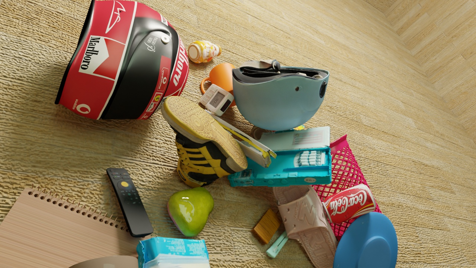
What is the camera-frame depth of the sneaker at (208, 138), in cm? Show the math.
Opposite edges: (172, 96), (209, 184)
Real span across the line of sight ~ 19.3 cm
Span in the image = sqrt((209 - 172)**2 + (184 - 96)**2) = 95 px
Focal length ~ 340 px
Depth = focal length * real span / span in the image = 340 * 19.3 / 95 = 69.1 cm
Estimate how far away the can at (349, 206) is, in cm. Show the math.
Opposite edges: (326, 212), (372, 194)
Real span across the line of sight ~ 11.3 cm
Span in the image = sqrt((372 - 326)**2 + (212 - 194)**2) = 49 px
Depth = focal length * real span / span in the image = 340 * 11.3 / 49 = 78.4 cm
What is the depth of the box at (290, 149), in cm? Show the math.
Opposite edges: (228, 176), (331, 171)
Real span across the line of sight ~ 24.4 cm
Span in the image = sqrt((331 - 228)**2 + (176 - 171)**2) = 103 px
Depth = focal length * real span / span in the image = 340 * 24.4 / 103 = 80.5 cm
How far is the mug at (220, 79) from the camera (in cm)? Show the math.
Opposite edges: (200, 82), (232, 81)
Real span across the line of sight ~ 8.7 cm
Span in the image = sqrt((232 - 200)**2 + (82 - 81)**2) = 32 px
Depth = focal length * real span / span in the image = 340 * 8.7 / 32 = 92.4 cm
